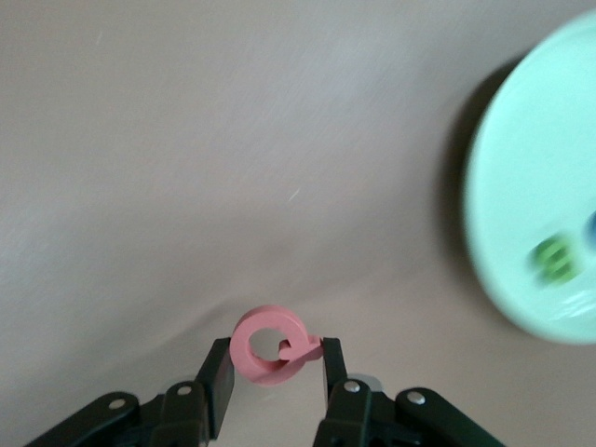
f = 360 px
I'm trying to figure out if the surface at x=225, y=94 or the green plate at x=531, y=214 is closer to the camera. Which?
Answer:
The surface at x=225, y=94
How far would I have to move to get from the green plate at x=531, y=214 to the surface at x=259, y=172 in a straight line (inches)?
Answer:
7.1 inches
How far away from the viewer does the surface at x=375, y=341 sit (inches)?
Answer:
9.1 inches
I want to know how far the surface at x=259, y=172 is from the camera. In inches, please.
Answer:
8.1 inches
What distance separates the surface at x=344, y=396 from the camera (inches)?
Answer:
4.3 inches
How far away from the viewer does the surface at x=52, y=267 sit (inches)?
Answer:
7.6 inches
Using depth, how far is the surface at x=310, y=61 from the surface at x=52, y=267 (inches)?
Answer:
7.1 inches
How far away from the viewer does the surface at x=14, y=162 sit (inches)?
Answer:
7.2 inches
